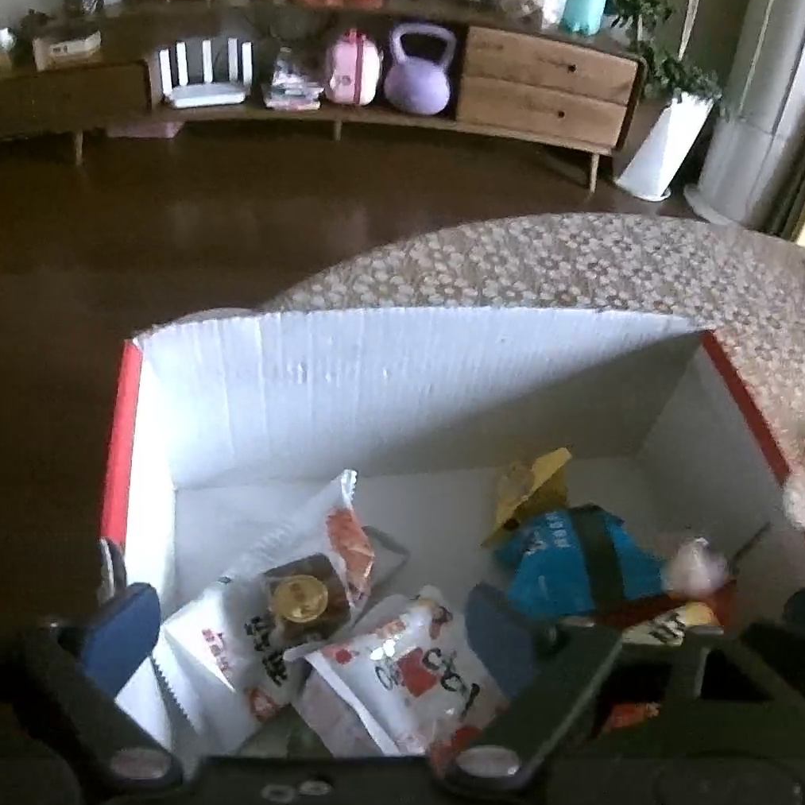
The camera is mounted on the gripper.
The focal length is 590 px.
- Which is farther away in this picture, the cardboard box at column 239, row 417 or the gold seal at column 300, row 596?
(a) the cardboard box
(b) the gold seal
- a
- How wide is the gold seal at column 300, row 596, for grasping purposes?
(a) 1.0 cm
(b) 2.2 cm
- b
